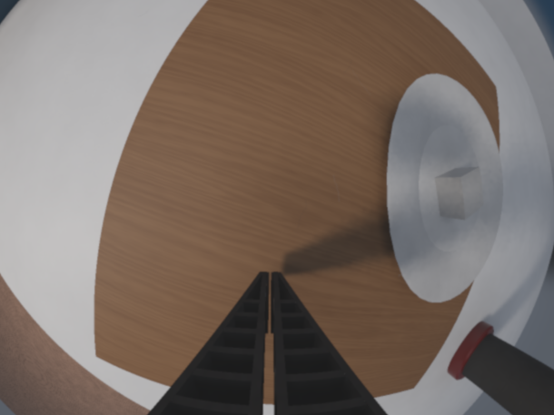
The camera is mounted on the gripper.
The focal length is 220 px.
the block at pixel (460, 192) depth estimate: 108 mm
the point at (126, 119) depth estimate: 93 mm
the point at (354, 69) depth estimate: 114 mm
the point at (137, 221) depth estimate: 97 mm
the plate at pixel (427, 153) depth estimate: 125 mm
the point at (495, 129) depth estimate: 155 mm
